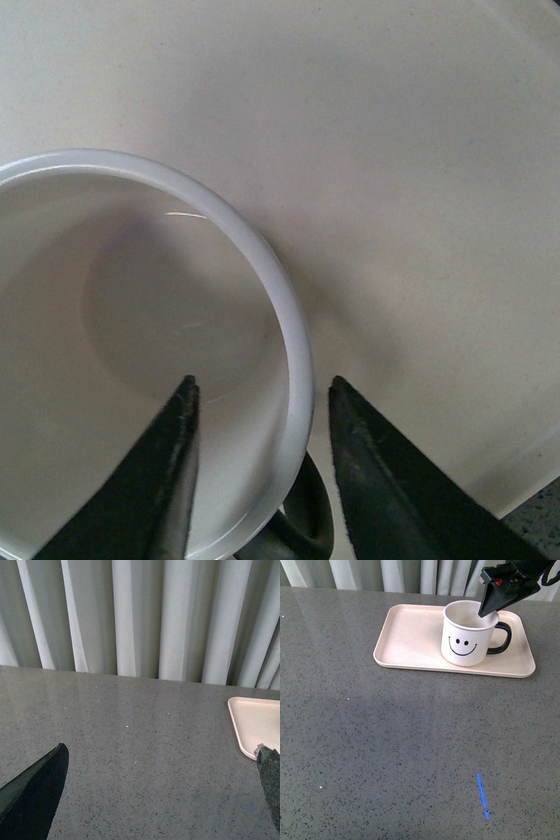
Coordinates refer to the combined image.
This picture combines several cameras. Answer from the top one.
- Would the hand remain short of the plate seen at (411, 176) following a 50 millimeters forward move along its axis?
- yep
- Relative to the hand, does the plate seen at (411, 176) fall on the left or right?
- Going by the photo, right.
